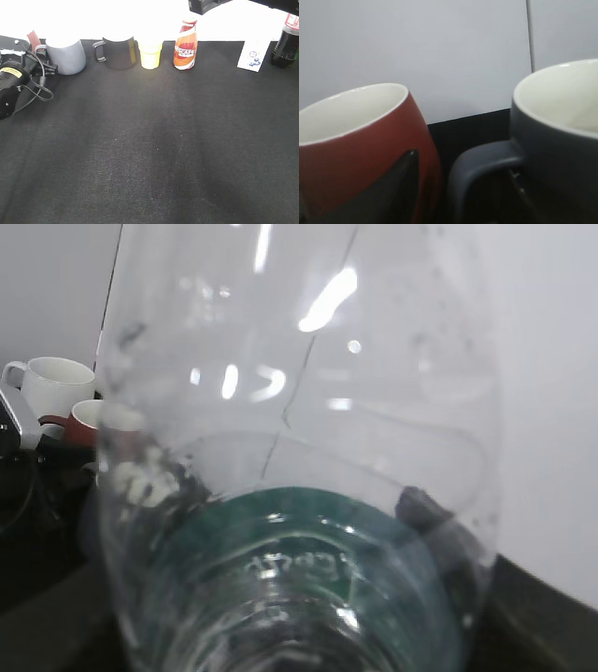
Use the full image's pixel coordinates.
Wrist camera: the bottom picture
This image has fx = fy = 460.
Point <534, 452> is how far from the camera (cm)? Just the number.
39
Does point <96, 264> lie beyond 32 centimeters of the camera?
yes
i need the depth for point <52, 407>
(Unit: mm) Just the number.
522
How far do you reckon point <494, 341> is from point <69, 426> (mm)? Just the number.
424
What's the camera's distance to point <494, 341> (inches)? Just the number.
16
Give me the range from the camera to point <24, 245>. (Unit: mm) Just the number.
570
